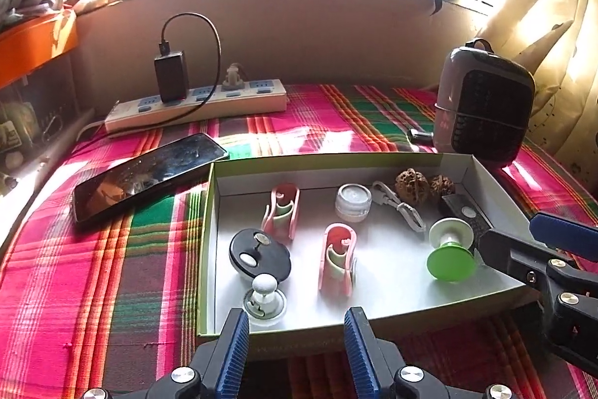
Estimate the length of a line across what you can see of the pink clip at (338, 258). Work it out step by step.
Actual span ~ 2.1 cm
Edges: (321, 257), (354, 260)
Span in pixels = sqrt((354 - 321)**2 + (260 - 257)**2) = 33 px
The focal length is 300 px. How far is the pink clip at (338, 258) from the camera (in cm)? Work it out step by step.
Distance = focal length * actual span / span in pixels = 300 * 2.1 / 33 = 19.1 cm
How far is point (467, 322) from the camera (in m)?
0.170
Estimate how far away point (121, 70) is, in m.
0.435
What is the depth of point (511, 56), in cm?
39.8
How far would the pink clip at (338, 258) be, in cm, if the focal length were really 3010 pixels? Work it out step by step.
Distance = focal length * actual span / span in pixels = 3010 * 2.1 / 33 = 191.5 cm
